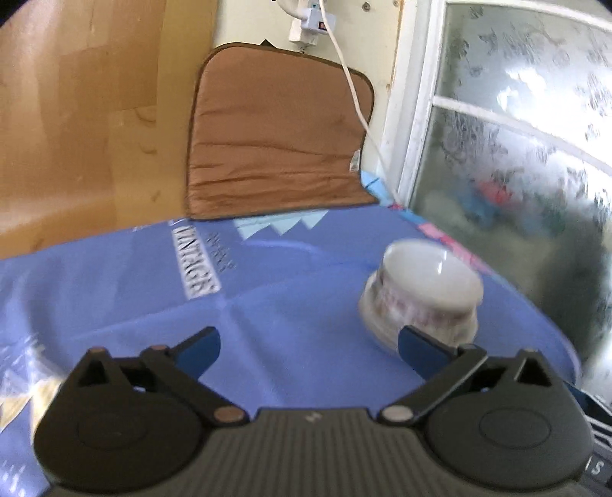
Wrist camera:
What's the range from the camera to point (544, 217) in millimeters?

The camera is 393 millimeters from point (544, 217).

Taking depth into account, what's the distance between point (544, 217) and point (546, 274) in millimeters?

They're about 110 millimeters apart.

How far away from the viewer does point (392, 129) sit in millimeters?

605 millimeters.

